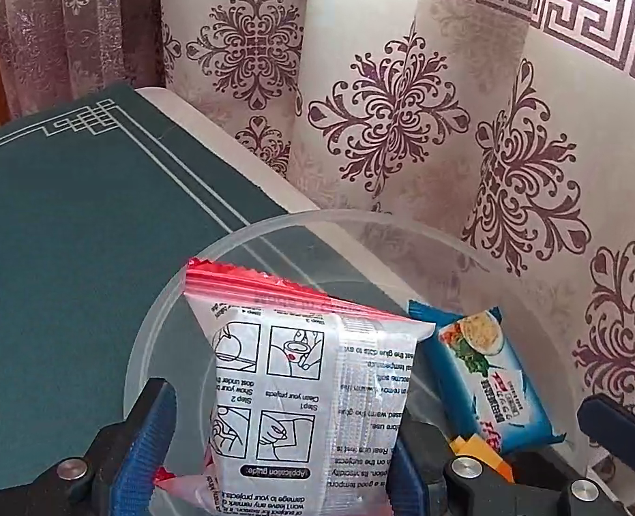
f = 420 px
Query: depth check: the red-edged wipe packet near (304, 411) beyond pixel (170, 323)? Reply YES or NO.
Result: NO.
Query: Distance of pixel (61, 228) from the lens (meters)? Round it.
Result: About 0.26 meters from the camera.
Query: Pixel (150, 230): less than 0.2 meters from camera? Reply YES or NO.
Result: NO.
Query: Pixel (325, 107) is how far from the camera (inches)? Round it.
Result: 11 inches, roughly.
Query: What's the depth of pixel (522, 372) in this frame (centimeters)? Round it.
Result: 20 centimeters, roughly.
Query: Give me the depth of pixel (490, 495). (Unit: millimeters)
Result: Close to 68 millimeters.
